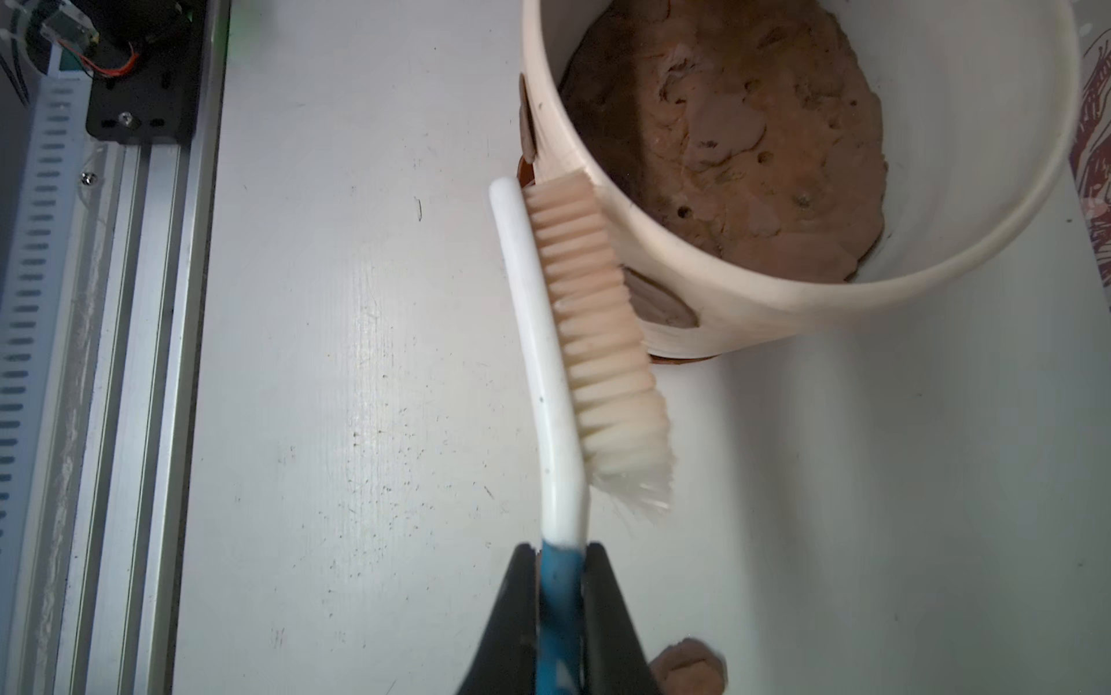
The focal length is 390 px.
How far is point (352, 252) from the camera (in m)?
0.299
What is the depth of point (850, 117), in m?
0.207
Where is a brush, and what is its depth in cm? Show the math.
Position in the image: (599, 411)
Edge pixels: (536, 435), (668, 423)
Span in the image = sqrt((668 - 536)**2 + (435 - 423)**2) = 133 px
Physical span ~ 2.9 cm
Distance from the camera = focal length * physical span / span in the image = 390 * 2.9 / 133 = 8.5 cm
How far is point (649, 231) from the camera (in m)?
0.123
